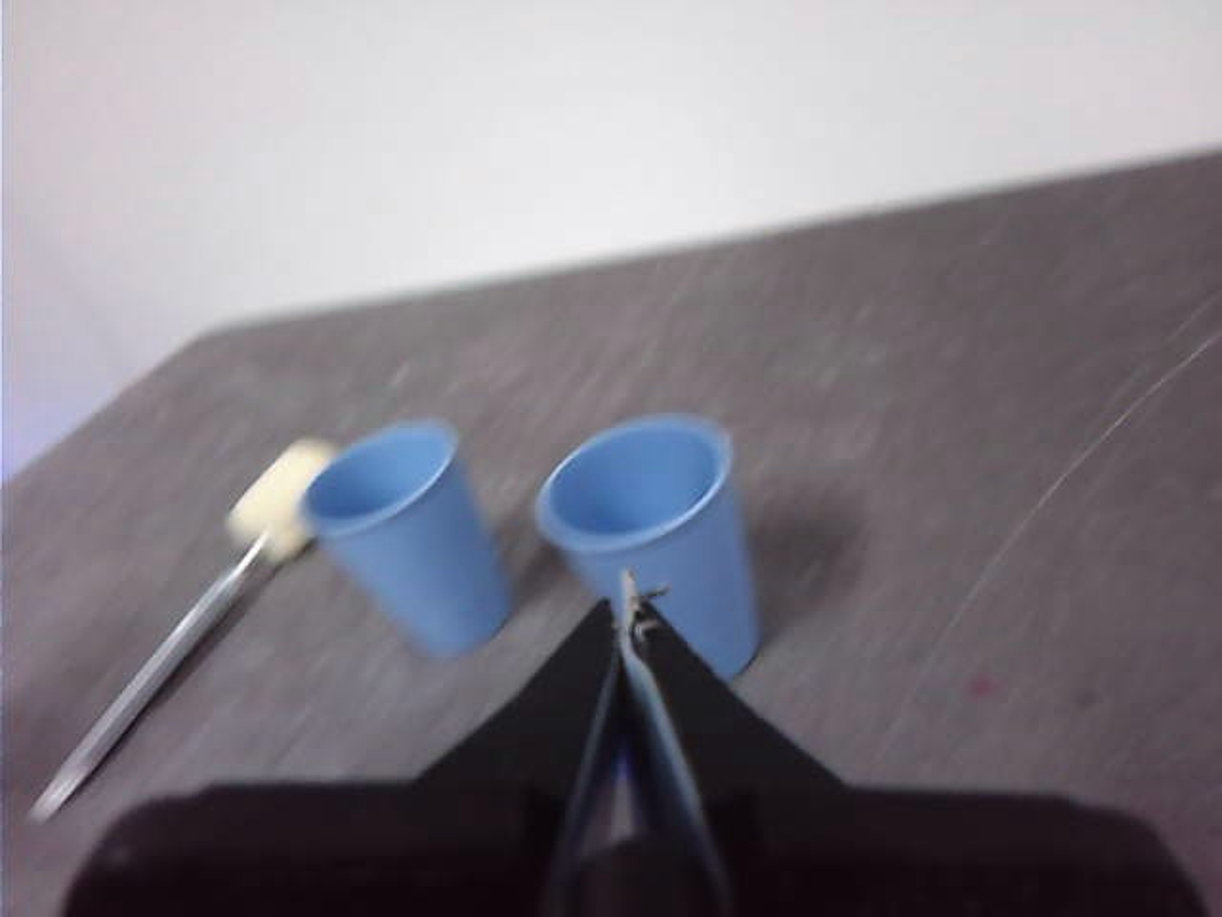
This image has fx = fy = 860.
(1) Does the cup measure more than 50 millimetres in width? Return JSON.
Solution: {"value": true}
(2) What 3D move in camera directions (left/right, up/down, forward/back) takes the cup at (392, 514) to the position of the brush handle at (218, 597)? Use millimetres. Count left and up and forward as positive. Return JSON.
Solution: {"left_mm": 157, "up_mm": -65, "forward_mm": 165}
